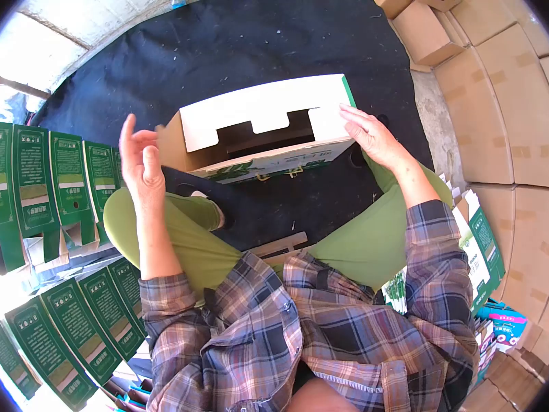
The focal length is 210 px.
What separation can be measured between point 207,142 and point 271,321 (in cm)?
33.0

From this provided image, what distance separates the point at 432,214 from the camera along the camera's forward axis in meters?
0.26

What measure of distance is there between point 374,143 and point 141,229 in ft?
1.24

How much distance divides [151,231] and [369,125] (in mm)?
372

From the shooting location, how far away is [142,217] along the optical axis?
0.837 ft

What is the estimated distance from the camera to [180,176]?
69.6 cm

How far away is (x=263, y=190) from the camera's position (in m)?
0.71

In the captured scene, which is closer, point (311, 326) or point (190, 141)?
point (311, 326)

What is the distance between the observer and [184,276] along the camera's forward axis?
0.33 meters

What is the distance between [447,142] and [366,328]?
954mm

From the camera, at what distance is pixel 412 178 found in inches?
10.65

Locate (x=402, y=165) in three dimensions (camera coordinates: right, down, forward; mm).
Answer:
(197, -62, 278)

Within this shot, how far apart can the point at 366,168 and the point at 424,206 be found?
17.38 inches

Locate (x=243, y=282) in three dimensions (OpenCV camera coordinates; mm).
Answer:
(-61, 150, 390)

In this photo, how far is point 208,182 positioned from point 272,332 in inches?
23.09

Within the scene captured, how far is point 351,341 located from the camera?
0.648 feet

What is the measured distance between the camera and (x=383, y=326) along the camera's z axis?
0.20 meters

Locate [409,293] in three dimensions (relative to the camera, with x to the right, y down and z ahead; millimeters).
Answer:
(219, 143, 270)

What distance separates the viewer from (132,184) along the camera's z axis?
0.770 feet
